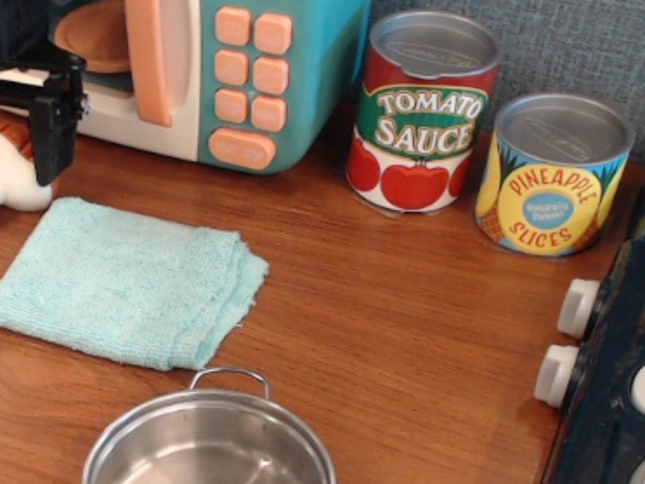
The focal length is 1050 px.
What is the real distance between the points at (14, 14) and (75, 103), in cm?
5.2
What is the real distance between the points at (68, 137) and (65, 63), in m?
0.051
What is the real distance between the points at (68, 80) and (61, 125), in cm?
2.3
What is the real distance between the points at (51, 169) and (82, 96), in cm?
4.2
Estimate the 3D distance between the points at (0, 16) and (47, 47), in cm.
3.2
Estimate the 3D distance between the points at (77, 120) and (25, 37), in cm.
4.9
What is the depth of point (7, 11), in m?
0.519
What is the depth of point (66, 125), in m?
0.549
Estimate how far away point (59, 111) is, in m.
0.537
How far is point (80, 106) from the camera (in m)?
0.537
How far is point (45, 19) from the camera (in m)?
0.555
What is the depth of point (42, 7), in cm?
54.9
